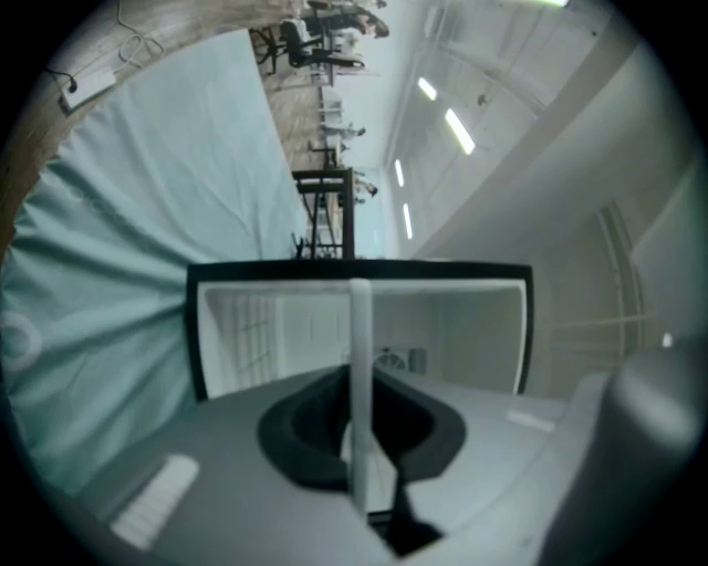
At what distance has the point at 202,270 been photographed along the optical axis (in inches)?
5.71

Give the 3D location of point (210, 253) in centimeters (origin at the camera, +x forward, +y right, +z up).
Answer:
(20.3, -21.8, 4.3)

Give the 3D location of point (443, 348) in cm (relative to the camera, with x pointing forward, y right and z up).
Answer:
(33.8, 19.8, -15.1)

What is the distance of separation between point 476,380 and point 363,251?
4.066 metres

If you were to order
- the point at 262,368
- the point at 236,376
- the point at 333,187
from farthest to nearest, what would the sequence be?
the point at 333,187 > the point at 262,368 > the point at 236,376

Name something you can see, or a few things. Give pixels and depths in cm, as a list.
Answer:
- shelf (360, 376): 8.2 cm

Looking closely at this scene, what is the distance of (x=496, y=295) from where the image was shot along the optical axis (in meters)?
0.204

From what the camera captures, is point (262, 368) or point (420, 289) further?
point (262, 368)

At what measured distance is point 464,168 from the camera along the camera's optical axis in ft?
6.608

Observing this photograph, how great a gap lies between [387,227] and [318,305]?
4373 millimetres

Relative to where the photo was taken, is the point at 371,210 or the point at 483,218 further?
the point at 371,210

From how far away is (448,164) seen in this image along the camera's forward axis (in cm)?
232.8

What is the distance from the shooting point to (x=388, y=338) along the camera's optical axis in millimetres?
354

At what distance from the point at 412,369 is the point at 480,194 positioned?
1.684m

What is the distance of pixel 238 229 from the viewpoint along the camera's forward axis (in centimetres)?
27.1

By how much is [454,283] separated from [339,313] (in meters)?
0.250

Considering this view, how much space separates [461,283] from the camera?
0.166 meters

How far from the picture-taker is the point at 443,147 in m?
2.382
